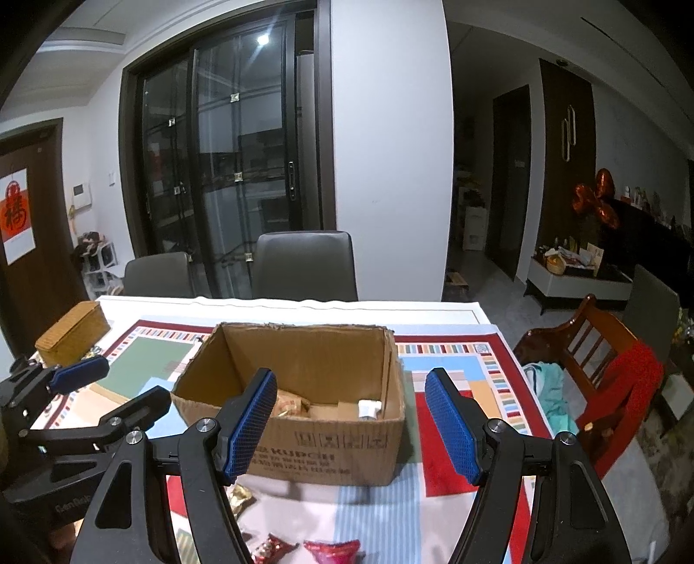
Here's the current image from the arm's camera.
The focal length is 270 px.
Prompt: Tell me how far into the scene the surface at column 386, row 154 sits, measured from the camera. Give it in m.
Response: 1.162 meters from the camera.

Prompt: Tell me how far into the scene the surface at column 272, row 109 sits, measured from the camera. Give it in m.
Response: 1.164 meters from the camera.

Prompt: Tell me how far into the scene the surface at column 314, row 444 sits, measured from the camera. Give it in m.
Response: 0.221 meters from the camera.

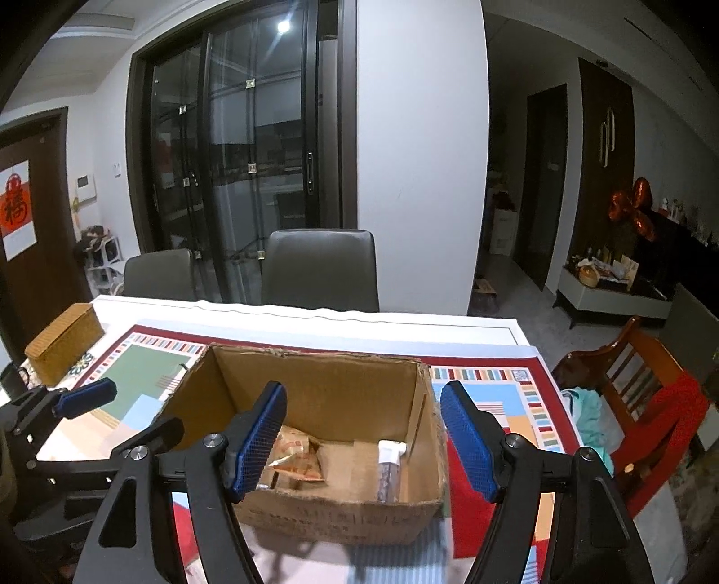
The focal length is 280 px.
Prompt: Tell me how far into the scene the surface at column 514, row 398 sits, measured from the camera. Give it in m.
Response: 0.391 meters from the camera.

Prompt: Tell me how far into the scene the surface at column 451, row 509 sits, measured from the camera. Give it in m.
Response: 0.246 meters from the camera.

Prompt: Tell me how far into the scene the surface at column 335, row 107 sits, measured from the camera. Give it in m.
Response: 1.078 meters from the camera.

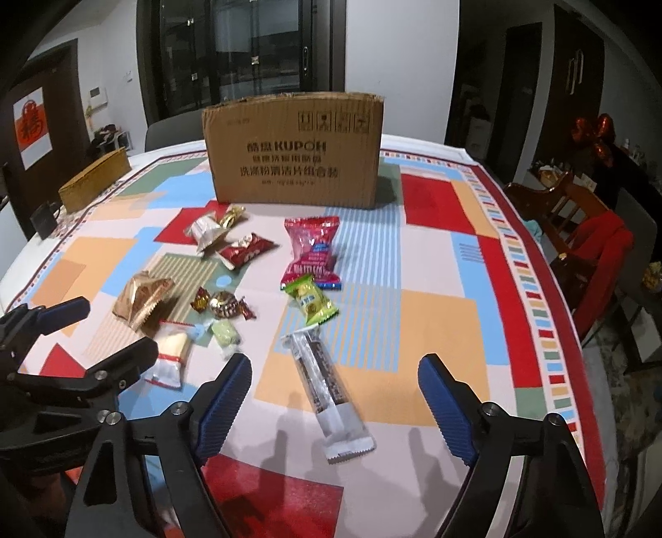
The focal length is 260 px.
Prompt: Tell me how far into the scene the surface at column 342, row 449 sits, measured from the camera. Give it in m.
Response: 0.137 meters from the camera.

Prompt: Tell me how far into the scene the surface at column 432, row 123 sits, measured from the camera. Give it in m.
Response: 1.165 meters from the camera.

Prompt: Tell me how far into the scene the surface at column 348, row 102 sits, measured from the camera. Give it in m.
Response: 0.228 meters from the camera.

